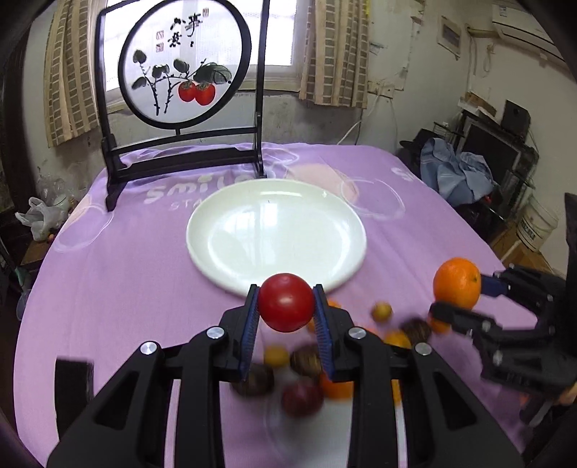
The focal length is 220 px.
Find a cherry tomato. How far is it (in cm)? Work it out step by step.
Position in the image: (285, 304)
Opposite edges: (257, 302), (314, 302)
Size in the image = 314 − 257 = 57 px
Real size ≈ 2.8 cm
Depth = focal length × real size ÷ size in the image = 220 × 2.8 ÷ 57 = 10.8 cm
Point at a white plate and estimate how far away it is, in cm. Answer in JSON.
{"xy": [255, 229], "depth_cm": 34.1}
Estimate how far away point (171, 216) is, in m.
0.350
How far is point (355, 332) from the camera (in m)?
0.074
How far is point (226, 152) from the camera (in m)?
0.448
